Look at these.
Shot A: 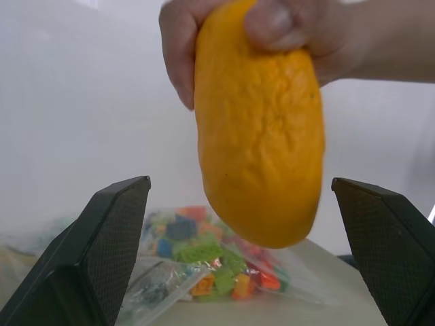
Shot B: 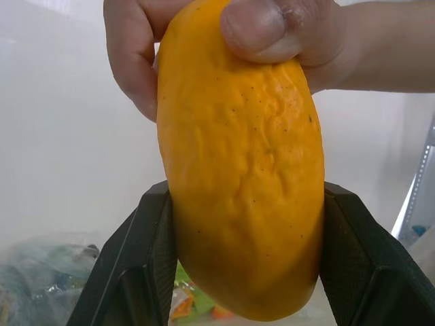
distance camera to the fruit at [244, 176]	0.07 m.
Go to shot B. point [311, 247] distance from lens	0.08 m.
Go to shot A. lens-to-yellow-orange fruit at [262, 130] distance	0.08 m.
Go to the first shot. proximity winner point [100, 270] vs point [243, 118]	Point [100, 270].
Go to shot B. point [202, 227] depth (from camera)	0.07 m.
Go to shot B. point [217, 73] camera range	0.07 m.
